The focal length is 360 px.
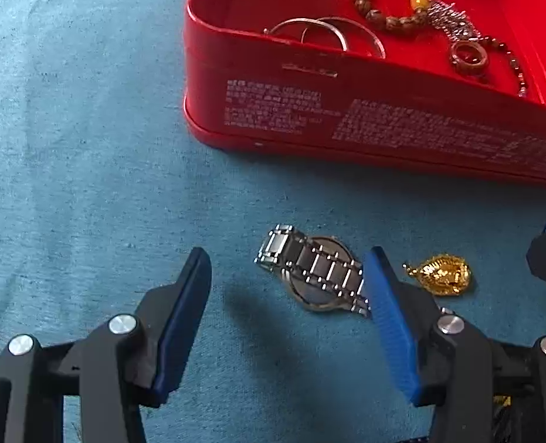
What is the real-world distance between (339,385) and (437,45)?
0.212 metres

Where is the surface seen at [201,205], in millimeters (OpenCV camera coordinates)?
(-29, -6, 146)

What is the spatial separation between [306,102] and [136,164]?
7.7cm

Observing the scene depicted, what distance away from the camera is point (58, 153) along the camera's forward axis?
14.0 cm

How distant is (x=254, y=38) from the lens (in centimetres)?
9.3

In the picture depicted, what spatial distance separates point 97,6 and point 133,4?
2.4 centimetres

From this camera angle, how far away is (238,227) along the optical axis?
0.482ft

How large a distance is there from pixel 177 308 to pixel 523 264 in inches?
7.07

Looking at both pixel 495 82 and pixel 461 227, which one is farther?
pixel 495 82

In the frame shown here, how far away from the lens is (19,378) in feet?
0.194

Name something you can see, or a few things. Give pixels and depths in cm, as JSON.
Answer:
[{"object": "red tin box", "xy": [404, 130], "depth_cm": 13.5}, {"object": "gold pendant", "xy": [442, 273], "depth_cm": 15.0}, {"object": "silver watch", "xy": [316, 271], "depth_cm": 13.9}]

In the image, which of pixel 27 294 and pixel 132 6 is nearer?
pixel 27 294

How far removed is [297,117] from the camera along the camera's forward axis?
131 mm

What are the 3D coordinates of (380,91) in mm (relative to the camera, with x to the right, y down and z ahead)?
(36, -43, 112)

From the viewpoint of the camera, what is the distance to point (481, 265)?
161 mm

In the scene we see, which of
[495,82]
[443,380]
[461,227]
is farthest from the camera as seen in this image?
[495,82]

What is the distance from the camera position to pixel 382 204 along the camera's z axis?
0.161 meters

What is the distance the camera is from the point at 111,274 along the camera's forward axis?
0.433 ft
